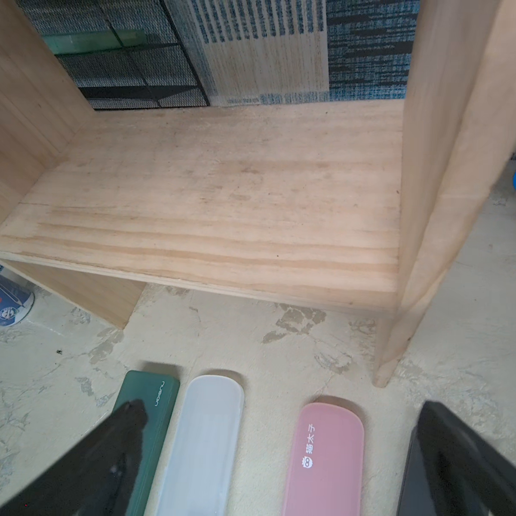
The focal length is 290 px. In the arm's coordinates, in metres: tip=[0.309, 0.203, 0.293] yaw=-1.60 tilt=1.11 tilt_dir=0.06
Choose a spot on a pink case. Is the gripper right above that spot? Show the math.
Pink case: at (327, 445)
Going straight down, the gripper lands at: (327, 468)
Offset right in the image: about 0.001 m
Offset up in the image: about 0.020 m
Image right, in the arm's axes = (cos(yaw), sin(yaw)) = (cos(-1.60), sin(-1.60)) = (-0.029, -1.000)
Image up, in the arm's axes = (-sin(yaw), cos(yaw)) = (1.000, -0.029)
Move = offset right * image right + offset up * image up = 0.001 * (-0.029, -1.000) + 0.020 * (1.000, -0.029) = (0.020, -0.002) m
New position = tip + move = (0.309, 0.203) + (0.020, -0.002) = (0.329, 0.201) m
Length of the move = sqrt(0.020^2 + (-0.002)^2) = 0.02010 m
Lined up (within 0.02 m)? 0.02010 >= 0.02, so no
